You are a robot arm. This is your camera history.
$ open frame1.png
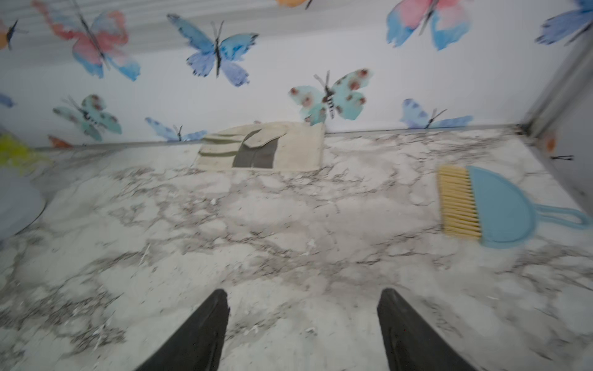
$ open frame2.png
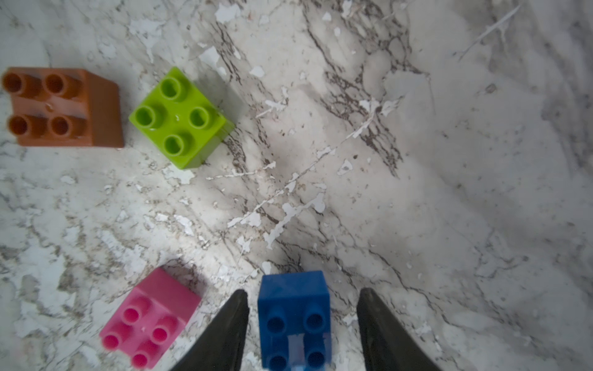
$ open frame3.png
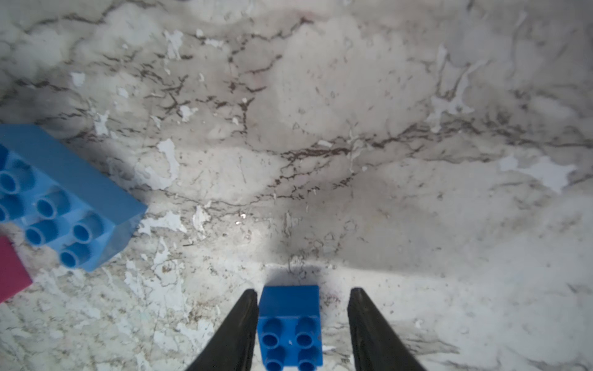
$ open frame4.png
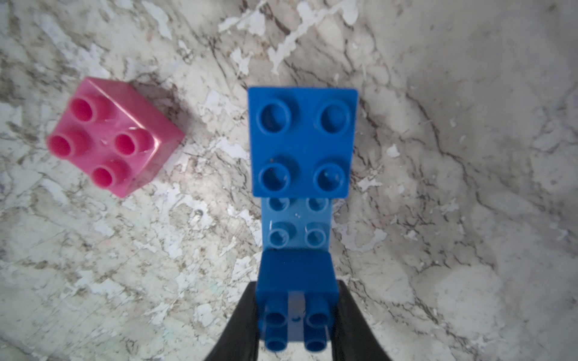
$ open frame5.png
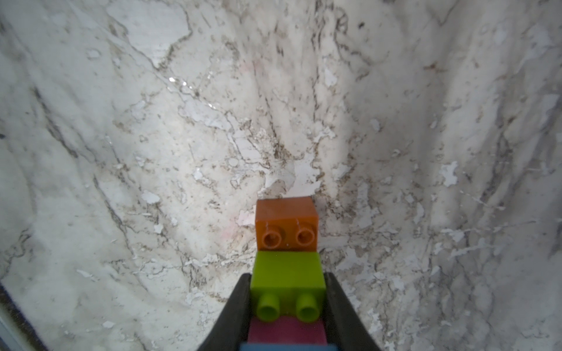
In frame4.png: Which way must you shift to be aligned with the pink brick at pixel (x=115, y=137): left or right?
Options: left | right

left

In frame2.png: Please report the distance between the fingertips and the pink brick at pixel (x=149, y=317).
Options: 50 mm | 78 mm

78 mm

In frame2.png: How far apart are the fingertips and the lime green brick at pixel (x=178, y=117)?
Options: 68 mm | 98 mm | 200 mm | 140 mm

98 mm

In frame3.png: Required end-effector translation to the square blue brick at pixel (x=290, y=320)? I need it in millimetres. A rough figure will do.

4 mm to the left; 11 mm down; 1 mm back

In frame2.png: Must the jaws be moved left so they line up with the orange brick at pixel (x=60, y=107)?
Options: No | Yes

Yes

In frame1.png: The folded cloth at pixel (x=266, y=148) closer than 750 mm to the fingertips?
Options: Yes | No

Yes

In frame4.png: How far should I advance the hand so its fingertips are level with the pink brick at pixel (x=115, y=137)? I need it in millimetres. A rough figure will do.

8 mm

